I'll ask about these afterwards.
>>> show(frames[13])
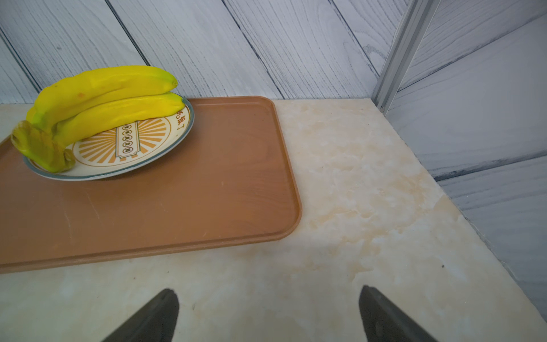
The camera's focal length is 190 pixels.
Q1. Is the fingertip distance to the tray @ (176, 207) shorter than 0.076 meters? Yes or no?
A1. No

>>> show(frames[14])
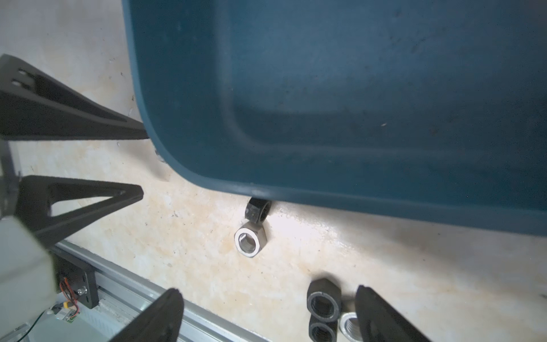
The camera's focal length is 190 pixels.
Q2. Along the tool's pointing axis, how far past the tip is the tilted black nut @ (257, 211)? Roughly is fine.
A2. Close to 0.05 meters.

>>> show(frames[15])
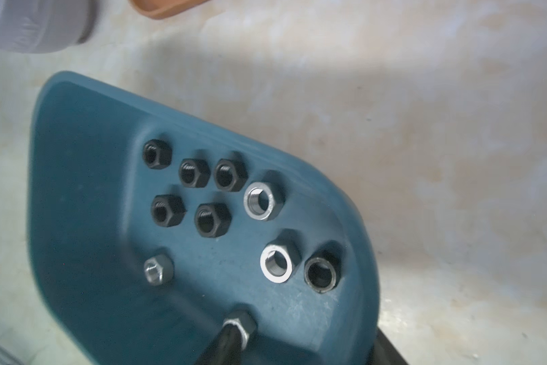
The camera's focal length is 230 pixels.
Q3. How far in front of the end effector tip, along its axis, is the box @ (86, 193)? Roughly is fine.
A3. 0.09 meters.

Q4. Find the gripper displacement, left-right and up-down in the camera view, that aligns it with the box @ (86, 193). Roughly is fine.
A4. The offset is 0.16 meters left and 0.02 meters up.

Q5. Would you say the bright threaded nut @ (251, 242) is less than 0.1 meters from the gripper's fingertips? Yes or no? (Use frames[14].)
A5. Yes

